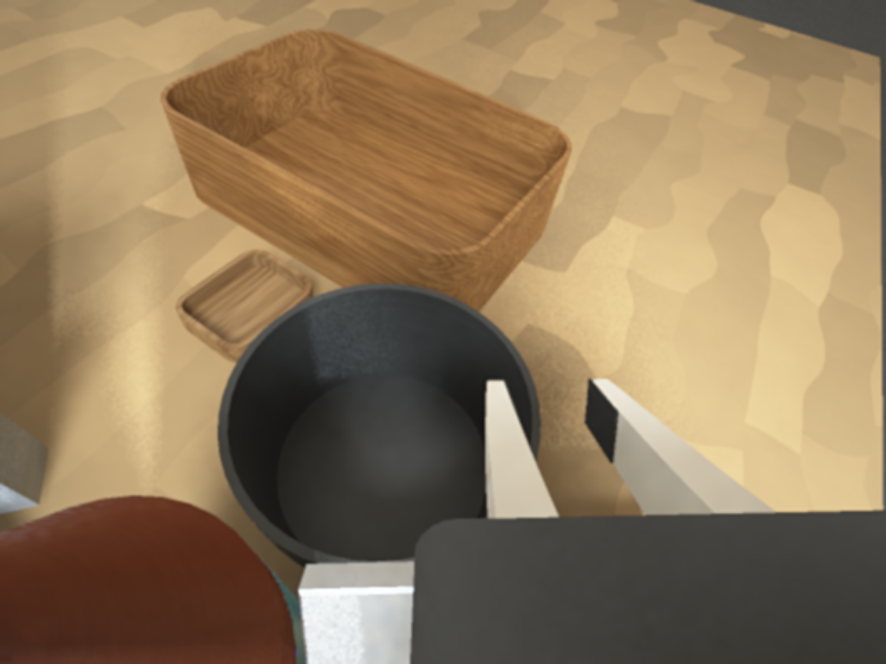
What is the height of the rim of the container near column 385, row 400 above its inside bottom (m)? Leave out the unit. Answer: 0.069
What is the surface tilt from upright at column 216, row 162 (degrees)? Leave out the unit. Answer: 0
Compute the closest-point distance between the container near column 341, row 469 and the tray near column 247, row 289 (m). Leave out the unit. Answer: 0.046
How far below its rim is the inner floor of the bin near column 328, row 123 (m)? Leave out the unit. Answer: 0.070
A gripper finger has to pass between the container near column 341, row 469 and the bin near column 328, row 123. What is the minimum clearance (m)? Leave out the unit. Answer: 0.029
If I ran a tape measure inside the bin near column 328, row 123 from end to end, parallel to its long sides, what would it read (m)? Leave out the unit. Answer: 0.248
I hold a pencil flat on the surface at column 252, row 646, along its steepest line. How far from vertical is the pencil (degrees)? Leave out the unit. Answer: 28
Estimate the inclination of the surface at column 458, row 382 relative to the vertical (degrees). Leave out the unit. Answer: 10
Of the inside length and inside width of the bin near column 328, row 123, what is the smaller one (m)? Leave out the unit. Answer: 0.161
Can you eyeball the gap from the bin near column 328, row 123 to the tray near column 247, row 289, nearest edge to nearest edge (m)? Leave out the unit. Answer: 0.017
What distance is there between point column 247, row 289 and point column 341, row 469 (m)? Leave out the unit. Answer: 0.144
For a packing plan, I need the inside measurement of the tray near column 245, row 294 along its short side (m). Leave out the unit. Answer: 0.051
